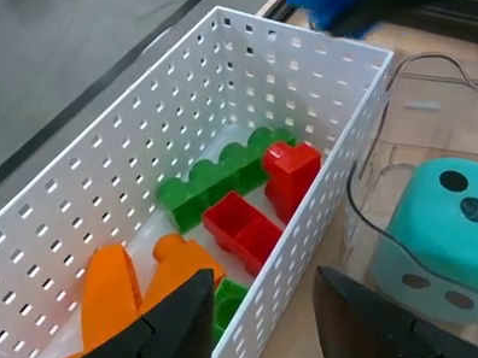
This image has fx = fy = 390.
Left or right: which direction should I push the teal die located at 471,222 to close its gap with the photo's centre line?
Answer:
left
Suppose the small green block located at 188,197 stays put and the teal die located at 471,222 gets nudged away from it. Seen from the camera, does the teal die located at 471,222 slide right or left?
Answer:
right
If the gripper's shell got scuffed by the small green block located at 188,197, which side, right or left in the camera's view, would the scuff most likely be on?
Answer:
left
